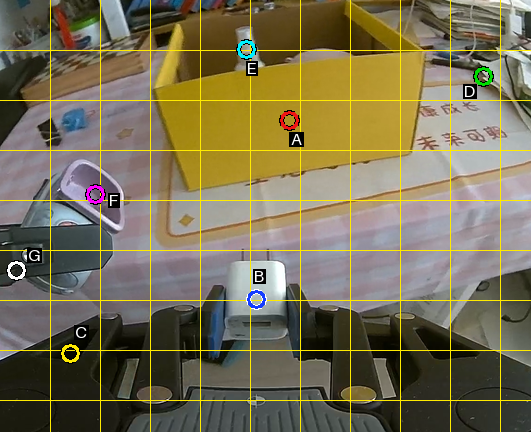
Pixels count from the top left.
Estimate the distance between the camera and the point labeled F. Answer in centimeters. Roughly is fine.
14

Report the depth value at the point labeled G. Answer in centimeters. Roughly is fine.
8

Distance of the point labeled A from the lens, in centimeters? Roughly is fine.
30

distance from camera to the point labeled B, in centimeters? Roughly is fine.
13

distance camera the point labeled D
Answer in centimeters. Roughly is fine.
46

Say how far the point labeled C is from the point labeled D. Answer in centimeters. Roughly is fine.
63

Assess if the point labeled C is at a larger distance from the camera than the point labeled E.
No.

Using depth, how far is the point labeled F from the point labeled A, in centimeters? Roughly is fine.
20

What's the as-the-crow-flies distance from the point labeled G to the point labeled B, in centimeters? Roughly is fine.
9

